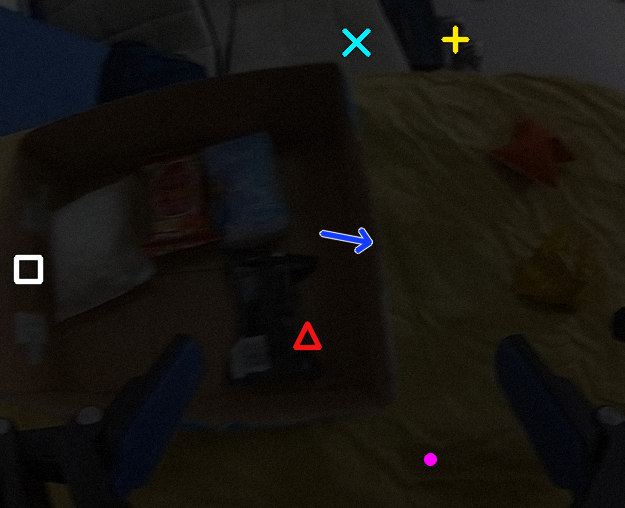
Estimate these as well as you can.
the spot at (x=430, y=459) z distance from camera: 28.3cm
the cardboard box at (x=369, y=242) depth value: 23.9cm
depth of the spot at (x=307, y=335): 31.5cm
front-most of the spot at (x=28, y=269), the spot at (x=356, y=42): the spot at (x=28, y=269)
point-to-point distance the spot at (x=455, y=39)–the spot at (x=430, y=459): 143.4cm
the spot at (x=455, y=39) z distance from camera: 119.0cm
